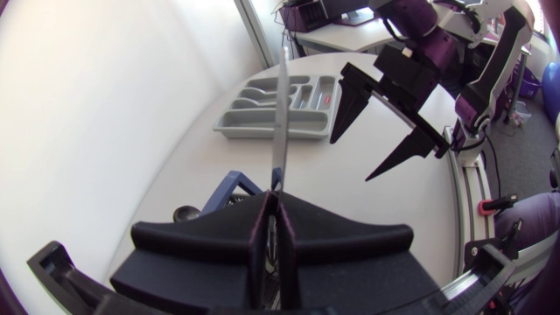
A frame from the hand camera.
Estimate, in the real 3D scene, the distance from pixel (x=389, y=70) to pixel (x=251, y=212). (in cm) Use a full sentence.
The straight-line distance between pixel (x=389, y=70) and pixel (x=251, y=212) is 15.8cm.
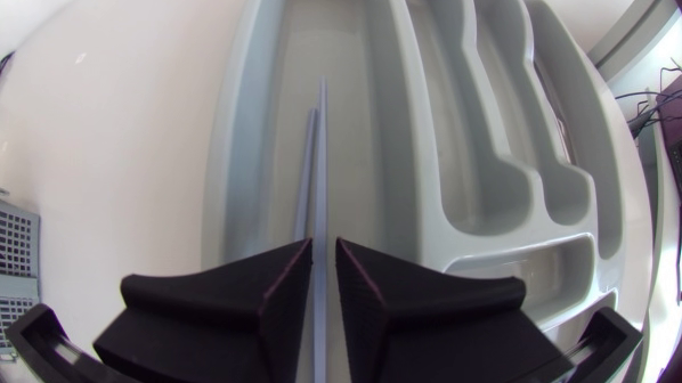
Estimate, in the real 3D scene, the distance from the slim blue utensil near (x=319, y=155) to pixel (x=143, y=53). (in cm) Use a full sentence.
The straight-line distance between the slim blue utensil near (x=319, y=155) and pixel (x=143, y=53) is 20.3cm.
